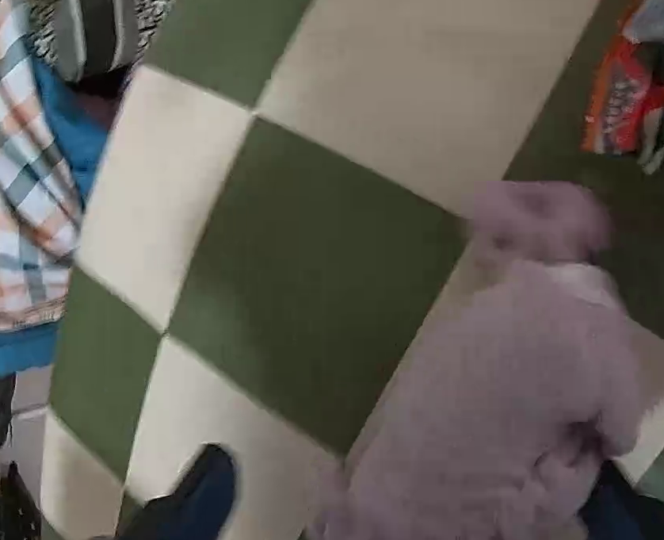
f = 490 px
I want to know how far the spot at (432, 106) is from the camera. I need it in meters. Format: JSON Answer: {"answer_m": 0.113}
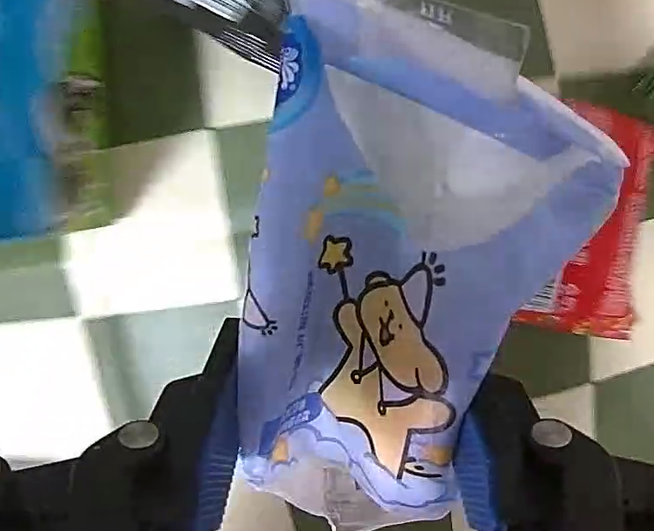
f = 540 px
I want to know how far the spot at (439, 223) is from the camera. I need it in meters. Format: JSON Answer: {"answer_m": 0.084}
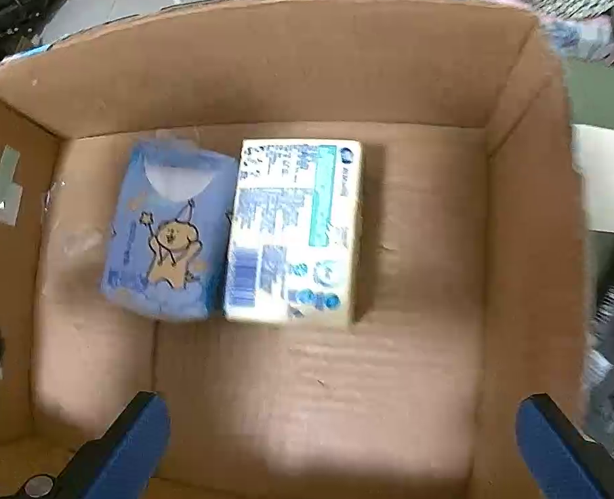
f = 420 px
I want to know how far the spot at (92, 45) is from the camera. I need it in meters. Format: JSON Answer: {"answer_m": 0.178}
